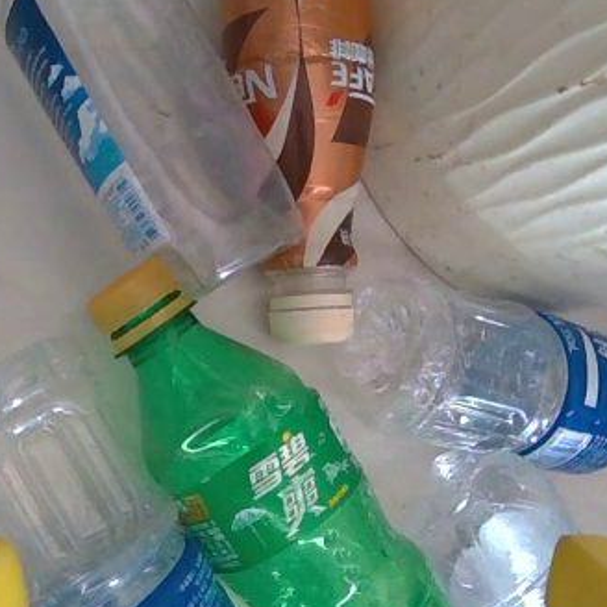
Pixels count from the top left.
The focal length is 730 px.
Please report the left/right offset of the bin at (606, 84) from the gripper. (Unit: millimeters) Roughly is fine. Use a full sentence.
Compared with the fingertips, the bin sits off to the side by 97 millimetres to the right.

How far must I translate sideways so my jaws align with the green soda bottle at (272, 509)? (Unit: millimeters) Roughly is fine. Use a full sentence.
The sideways correction needed to align the end effector with the green soda bottle at (272, 509) is 2 millimetres to the left.

L/R offset to the brown coffee-labelled bottle at (300, 67) from the tips? (Unit: millimeters) Roughly is fine. Use a full sentence.
Laterally, the brown coffee-labelled bottle at (300, 67) lies away from the gripper tips by 7 millimetres to the right.

